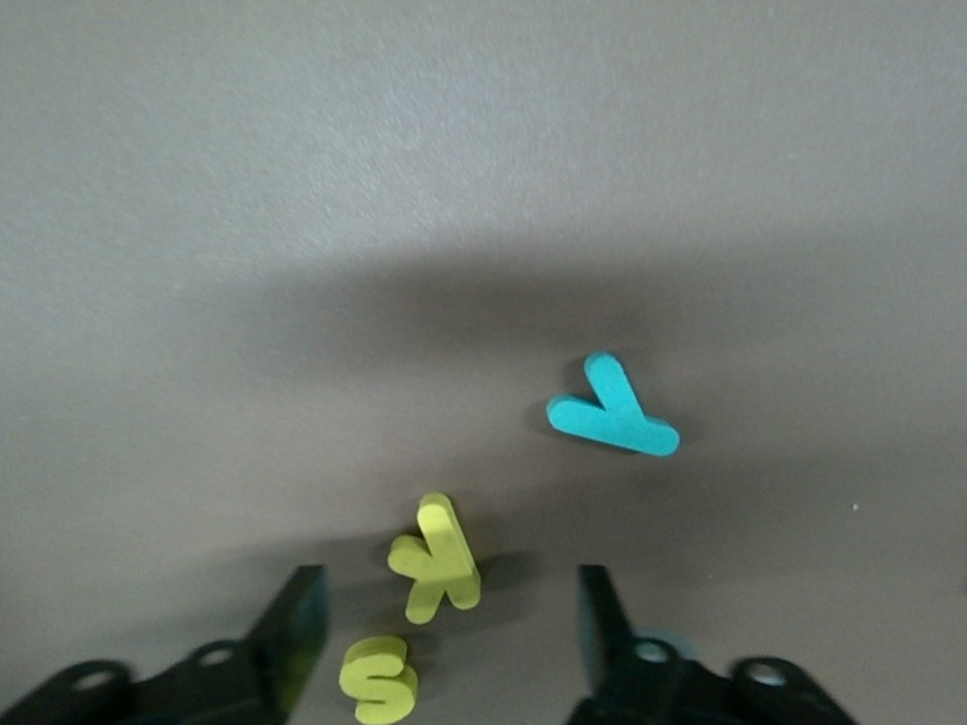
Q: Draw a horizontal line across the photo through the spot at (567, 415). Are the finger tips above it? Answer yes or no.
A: No.
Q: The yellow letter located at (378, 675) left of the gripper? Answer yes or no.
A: Yes.
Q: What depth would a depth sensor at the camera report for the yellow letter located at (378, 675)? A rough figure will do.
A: 7 in.
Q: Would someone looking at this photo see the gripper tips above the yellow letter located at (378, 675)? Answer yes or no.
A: Yes.
